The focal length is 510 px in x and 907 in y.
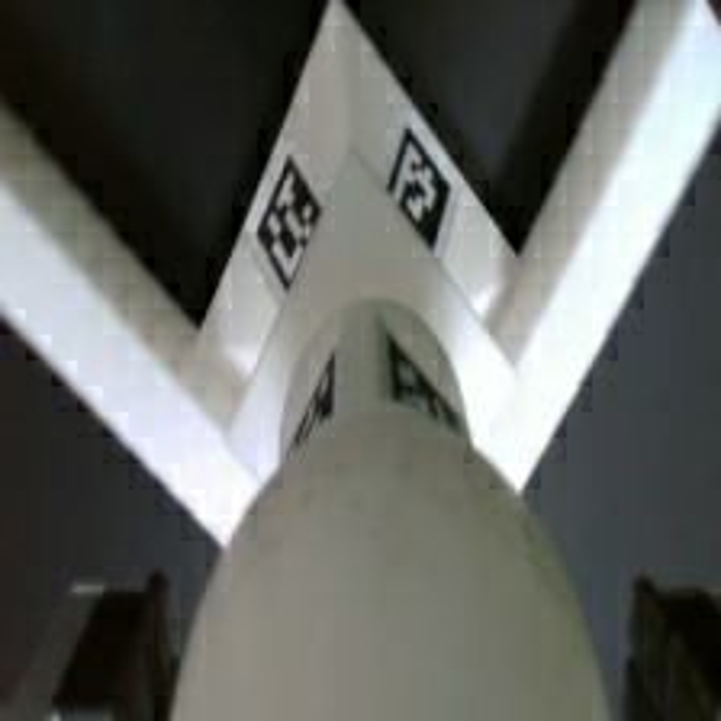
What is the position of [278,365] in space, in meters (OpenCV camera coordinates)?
(-0.022, 0.002, 0.131)

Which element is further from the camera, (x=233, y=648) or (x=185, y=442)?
(x=185, y=442)

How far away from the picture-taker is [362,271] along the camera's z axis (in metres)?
0.127

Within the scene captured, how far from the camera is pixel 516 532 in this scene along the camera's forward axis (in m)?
0.062

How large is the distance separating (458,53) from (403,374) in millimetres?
100

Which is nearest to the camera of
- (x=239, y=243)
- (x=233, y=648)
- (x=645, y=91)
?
(x=233, y=648)

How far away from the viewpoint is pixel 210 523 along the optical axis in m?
0.172

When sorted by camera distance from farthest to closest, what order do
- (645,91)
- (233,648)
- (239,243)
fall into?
1. (239,243)
2. (645,91)
3. (233,648)

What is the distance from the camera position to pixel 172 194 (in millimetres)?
180

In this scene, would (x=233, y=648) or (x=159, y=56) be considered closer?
(x=233, y=648)

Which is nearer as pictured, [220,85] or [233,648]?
[233,648]

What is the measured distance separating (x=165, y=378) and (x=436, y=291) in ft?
0.291

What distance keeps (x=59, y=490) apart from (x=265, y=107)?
0.117 meters

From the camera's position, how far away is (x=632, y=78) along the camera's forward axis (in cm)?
16.5

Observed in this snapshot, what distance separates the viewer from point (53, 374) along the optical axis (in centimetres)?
19.0

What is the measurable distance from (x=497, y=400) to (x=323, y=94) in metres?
0.079

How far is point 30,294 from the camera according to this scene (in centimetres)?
15.3

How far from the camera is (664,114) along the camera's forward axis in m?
0.156

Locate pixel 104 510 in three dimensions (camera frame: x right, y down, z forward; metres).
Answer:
(-0.103, 0.035, 0.202)

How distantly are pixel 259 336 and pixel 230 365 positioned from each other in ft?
0.044

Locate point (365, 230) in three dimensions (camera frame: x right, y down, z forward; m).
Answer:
(0.000, -0.017, 0.125)

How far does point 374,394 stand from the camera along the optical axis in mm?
90

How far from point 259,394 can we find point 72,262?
0.228ft
